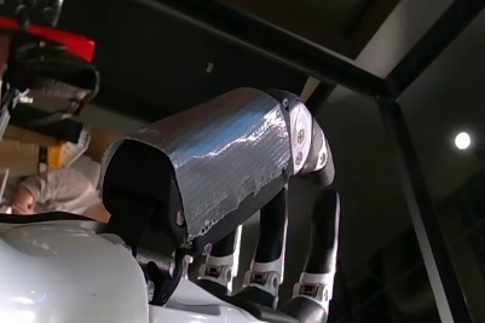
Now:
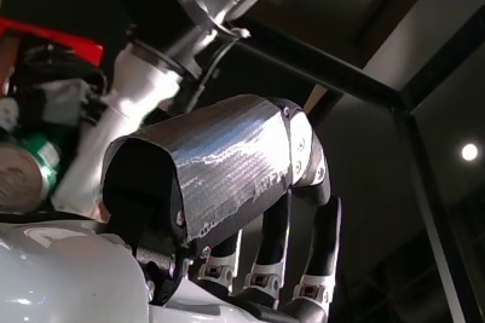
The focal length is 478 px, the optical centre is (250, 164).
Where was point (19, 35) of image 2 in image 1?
[11, 33]
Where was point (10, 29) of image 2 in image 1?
[1, 27]
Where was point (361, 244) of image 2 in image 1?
[357, 236]
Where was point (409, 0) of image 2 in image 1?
out of view
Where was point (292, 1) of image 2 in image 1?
out of view
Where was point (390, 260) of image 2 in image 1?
[386, 251]
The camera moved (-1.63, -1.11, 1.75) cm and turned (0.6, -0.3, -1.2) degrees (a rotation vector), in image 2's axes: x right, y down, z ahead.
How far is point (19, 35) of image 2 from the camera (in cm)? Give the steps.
In image 1: (11, 33)
Lens distortion: small
With the camera's turn undone = (11, 33) rotated by (-0.6, 0.3, 1.2) degrees = (18, 34)
Parallax in x = 18 - 19 = -1 px, too small to triangulate
Estimated depth ≈ 176.0 cm
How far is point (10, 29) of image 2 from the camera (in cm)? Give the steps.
In image 1: (1, 27)
Lens distortion: small
With the camera's turn undone = (1, 27) rotated by (-0.6, 0.3, 1.2) degrees = (8, 28)
Parallax in x = 8 - 10 = -2 px, too small to triangulate
Estimated depth ≈ 176.7 cm
